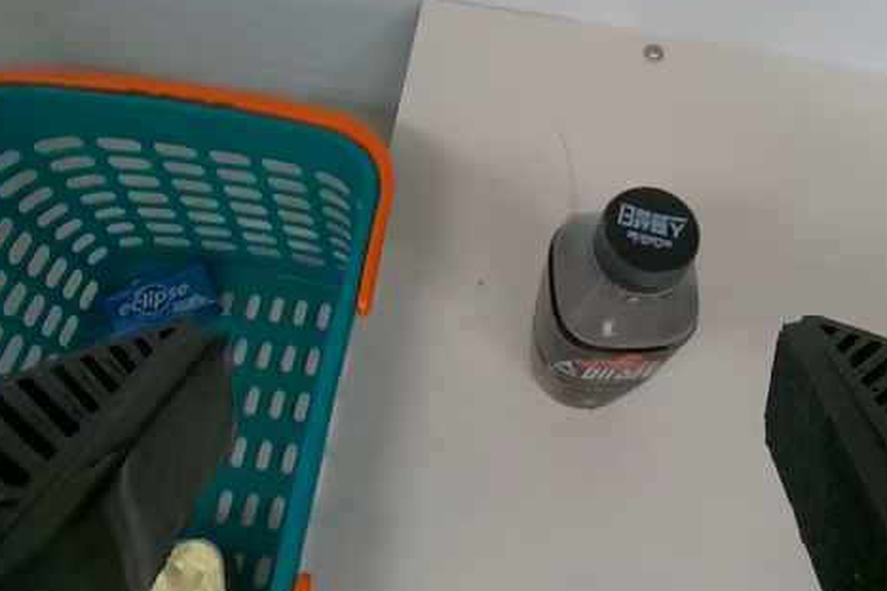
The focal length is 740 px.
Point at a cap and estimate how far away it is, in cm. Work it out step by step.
Pixel: (646, 238)
Edges: (623, 286), (670, 193)
Apparent span = √((670 − 623)² + (286 − 193)²) = 104 px
Physical span ≈ 4.1 cm
Distance from the camera = focal length × physical span ÷ apparent span = 740 × 4.1 ÷ 104 = 29.2 cm
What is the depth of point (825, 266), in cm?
48.7
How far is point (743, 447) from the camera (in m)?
0.43
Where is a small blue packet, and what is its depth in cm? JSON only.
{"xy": [181, 293], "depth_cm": 54.2}
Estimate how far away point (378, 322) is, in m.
0.43
